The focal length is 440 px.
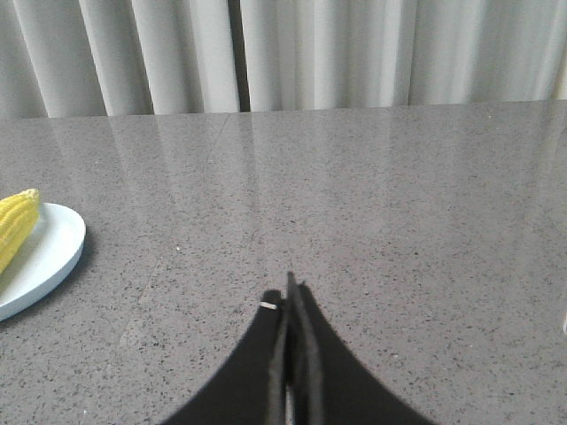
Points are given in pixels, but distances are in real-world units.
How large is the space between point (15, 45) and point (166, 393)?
0.708 metres

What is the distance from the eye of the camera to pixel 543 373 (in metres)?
0.280

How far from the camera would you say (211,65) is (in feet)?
2.418

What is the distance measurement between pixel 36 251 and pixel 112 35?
1.451 ft

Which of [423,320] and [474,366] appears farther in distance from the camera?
[423,320]

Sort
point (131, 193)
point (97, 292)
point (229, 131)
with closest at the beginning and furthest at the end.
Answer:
point (97, 292) → point (131, 193) → point (229, 131)

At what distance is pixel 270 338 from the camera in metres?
0.086

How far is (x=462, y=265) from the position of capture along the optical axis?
0.376 metres

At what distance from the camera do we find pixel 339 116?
720mm

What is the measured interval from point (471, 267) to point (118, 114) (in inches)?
25.54

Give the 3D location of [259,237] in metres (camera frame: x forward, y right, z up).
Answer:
(0.427, -0.021, -0.035)

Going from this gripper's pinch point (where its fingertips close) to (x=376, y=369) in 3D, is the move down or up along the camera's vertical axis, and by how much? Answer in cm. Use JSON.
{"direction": "down", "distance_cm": 7.8}

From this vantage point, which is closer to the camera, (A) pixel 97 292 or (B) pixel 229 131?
(A) pixel 97 292

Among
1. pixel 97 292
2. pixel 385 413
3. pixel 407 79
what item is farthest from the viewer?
pixel 407 79

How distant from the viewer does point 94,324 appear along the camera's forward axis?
33.9 cm

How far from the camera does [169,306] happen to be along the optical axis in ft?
1.150

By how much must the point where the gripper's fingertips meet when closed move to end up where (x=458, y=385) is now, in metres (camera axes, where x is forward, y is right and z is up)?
(0.159, 0.108, -0.083)

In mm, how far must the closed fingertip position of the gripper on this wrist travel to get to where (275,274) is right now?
263

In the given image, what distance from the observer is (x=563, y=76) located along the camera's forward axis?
2.366 ft

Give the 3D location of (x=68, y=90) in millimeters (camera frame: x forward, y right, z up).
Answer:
(778, -375, 197)

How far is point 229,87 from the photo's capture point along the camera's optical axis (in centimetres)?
75.4

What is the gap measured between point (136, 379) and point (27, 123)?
0.646 metres

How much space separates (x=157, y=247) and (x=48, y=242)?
0.112m

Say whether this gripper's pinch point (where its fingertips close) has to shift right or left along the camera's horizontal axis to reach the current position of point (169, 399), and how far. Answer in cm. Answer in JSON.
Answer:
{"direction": "left", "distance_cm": 7.3}

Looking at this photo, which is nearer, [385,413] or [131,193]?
[385,413]

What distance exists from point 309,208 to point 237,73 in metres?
0.379

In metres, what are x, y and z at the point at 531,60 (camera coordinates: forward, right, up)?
(0.712, 0.405, 0.229)
